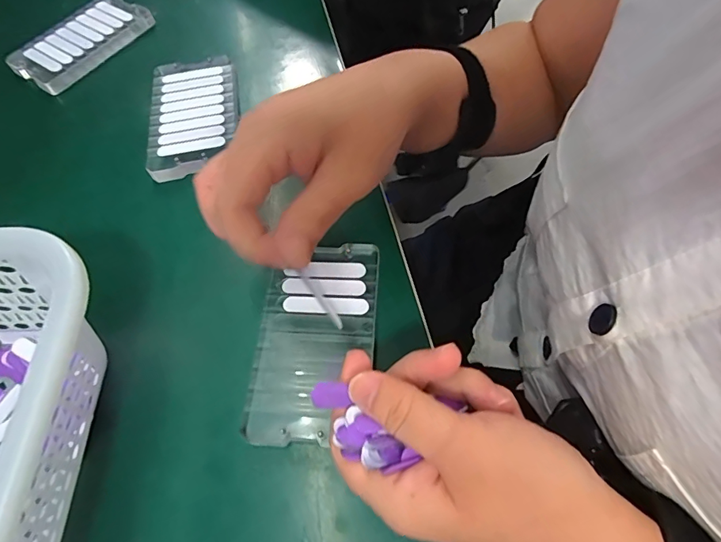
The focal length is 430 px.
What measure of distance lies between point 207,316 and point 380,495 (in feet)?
0.519

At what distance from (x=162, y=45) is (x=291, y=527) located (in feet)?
1.379

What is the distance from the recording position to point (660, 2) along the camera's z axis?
189 millimetres

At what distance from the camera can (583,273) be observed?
0.211 meters

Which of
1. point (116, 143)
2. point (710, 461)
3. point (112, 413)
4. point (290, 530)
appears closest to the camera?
point (710, 461)

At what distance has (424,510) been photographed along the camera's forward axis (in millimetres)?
161

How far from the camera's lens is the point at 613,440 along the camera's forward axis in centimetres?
19.8

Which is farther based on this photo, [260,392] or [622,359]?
[260,392]

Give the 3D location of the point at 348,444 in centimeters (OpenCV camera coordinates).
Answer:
(-0.5, 7.2, 18.0)

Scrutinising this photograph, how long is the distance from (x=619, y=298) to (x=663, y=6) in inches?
5.02

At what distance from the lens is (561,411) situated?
0.235 metres

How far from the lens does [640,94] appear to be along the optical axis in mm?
190

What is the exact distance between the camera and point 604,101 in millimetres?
207

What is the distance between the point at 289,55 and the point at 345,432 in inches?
14.76

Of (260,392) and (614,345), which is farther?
(260,392)

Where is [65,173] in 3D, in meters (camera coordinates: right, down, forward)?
(-0.230, -0.076, 0.339)

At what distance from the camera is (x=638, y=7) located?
7.91 inches

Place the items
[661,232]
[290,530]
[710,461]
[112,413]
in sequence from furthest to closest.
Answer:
[112,413]
[290,530]
[661,232]
[710,461]

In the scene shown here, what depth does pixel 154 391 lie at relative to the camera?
252 mm

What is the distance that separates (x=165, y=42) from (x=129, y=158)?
148 millimetres

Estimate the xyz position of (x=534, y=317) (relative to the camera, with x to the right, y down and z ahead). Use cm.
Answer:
(12.1, 3.2, 30.1)

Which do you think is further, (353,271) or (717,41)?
(353,271)

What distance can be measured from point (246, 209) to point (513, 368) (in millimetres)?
281
